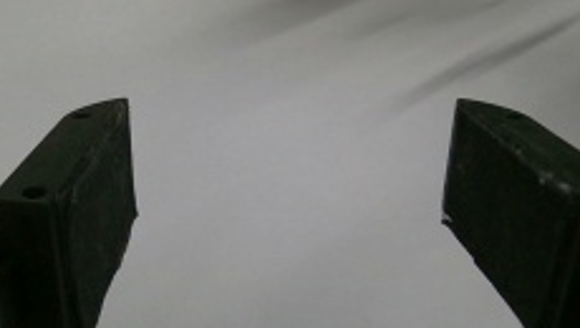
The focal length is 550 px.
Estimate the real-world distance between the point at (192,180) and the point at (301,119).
~2.5 in.

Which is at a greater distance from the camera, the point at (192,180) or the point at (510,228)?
The point at (192,180).

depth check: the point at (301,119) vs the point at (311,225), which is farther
The point at (301,119).

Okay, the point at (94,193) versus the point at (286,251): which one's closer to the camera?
The point at (94,193).

